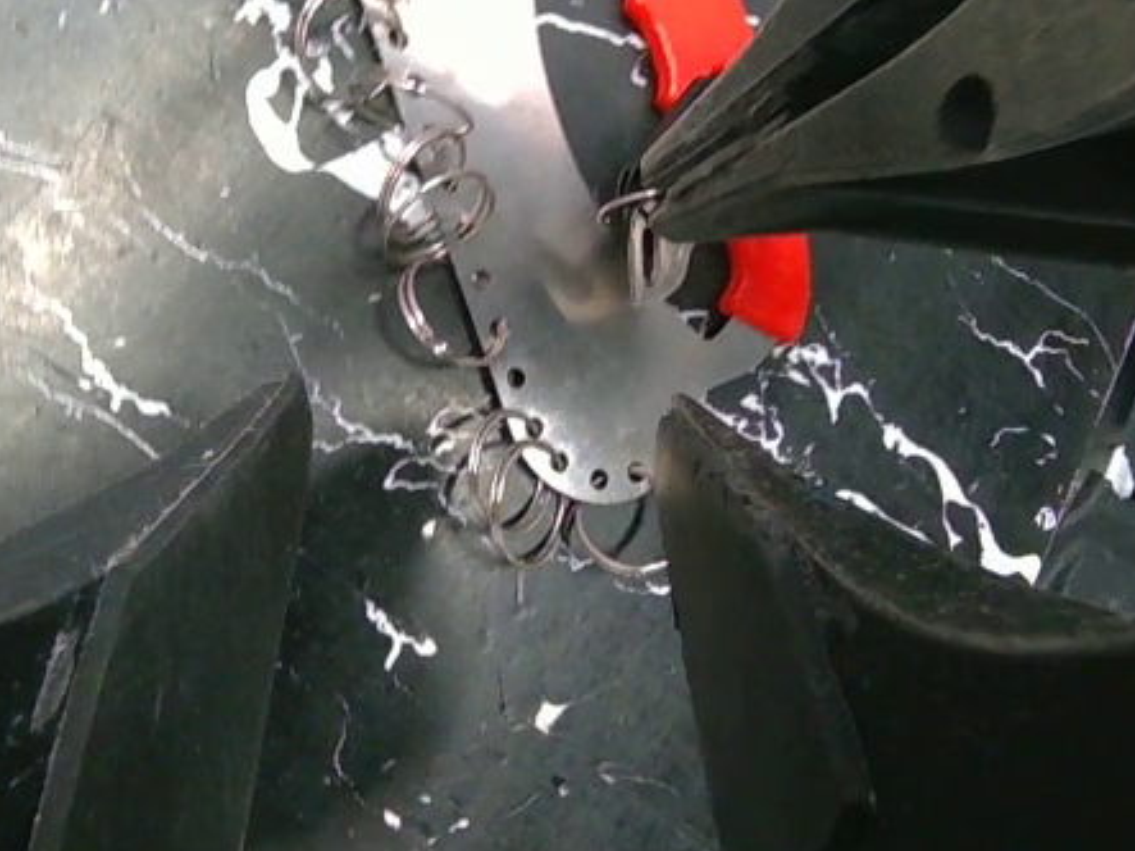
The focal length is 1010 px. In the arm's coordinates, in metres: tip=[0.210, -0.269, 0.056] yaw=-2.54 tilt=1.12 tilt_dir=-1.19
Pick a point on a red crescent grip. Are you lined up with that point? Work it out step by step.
Red crescent grip: pixel (687, 8)
Where the gripper would land if lowered straight down: (388, 434)
Error right in the picture ≈ 0.064 m
Error up in the picture ≈ 0.095 m
Picture right, in the arm's axes = (cos(yaw), sin(yaw)) = (cos(-2.54), sin(-2.54)) = (-0.824, -0.566)
Picture up, in the arm's axes = (-sin(yaw), cos(yaw)) = (0.566, -0.824)
Move = error right × picture right + error up × picture up = 0.064 × (-0.824, -0.566) + 0.095 × (0.566, -0.824) = (0.001, -0.115) m
Goal = tip + move = (0.210, -0.269) + (0.001, -0.115) = (0.211, -0.384) m
Distance to move = √(0.001² + (-0.115)²) = 0.115 m
Lined up (within 0.02 m)? 0.115 ≥ 0.02, so no
